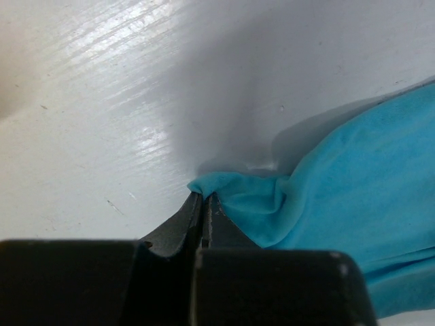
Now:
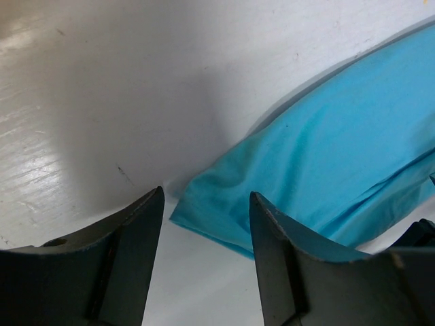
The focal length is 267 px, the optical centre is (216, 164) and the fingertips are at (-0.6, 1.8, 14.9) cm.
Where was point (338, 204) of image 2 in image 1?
[365, 257]
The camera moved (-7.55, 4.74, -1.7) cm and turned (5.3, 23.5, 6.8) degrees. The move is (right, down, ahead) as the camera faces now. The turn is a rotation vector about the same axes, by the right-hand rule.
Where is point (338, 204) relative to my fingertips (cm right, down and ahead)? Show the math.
Same point in image 1: (365, 257)
Lens distortion: small
Without the rotation = (365, 257) rotated by (-5.3, -23.5, -6.8) degrees = (255, 261)
Disparity in x = 255 - 338 = -83 px
Pixels from centre = 255 - 216 = 39 px
Depth = (focal length * move right - pixels from centre * move ahead) / disparity = (267 * (-7.55) - 39 * (-1.7)) / (-83) = (-2015.85 - (-66.3)) / (-83) = -1949.55 / (-83) = 23.5 cm
Right of the camera = (x - centre x) * depth / focal length = (338 - 216) * 23.5 / 267 = 10.7 cm
Down from the camera = (y - centre y) * depth / focal length = (204 - 164) * 23.5 / 267 = 3.5 cm
Offset = (right, down, depth) - fingertips = (10.7, 3.5, 23.5) - (-0.6, 1.8, 14.9) = (11.3, 1.7, 8.6) cm
Between the fingers? no
